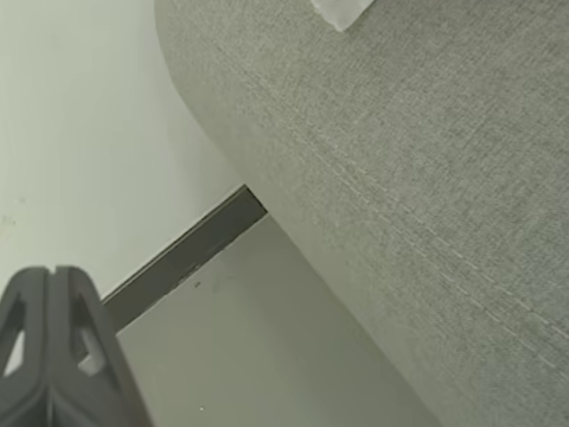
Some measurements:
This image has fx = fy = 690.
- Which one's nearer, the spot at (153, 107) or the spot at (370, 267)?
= spot at (370, 267)
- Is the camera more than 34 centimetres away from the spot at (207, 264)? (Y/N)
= Y
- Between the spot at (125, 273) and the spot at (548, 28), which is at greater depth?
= spot at (125, 273)
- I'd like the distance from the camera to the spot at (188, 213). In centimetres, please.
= 73.3
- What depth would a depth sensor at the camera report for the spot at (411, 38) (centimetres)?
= 27.8
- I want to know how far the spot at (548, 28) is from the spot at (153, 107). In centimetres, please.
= 45.5
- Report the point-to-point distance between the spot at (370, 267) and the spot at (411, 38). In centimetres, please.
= 8.6
